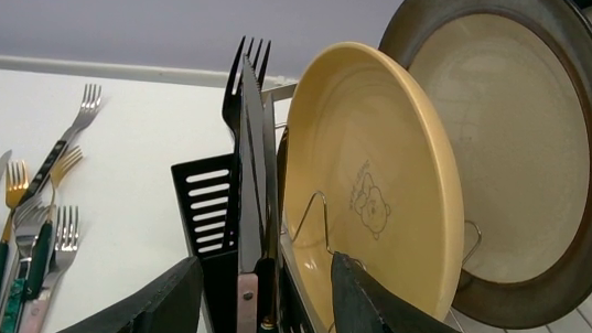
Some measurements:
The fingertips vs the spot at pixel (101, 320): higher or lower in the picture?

higher

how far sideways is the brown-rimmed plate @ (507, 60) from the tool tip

13.6 centimeters right

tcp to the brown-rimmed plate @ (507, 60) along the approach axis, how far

about 14.2 centimeters

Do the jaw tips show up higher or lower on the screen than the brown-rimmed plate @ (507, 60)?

lower

